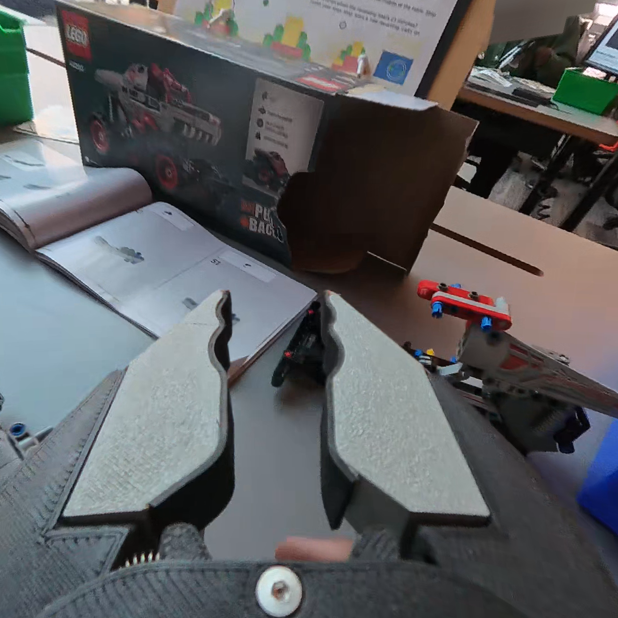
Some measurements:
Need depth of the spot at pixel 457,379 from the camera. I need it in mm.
about 241 millimeters

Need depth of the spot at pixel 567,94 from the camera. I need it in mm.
about 1619 millimeters

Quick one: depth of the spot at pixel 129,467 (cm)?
about 6.6 centimeters

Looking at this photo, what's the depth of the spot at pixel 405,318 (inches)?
about 13.2 inches

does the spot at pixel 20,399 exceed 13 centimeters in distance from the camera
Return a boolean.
true

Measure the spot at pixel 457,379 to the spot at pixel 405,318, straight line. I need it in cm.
about 10.1 centimeters

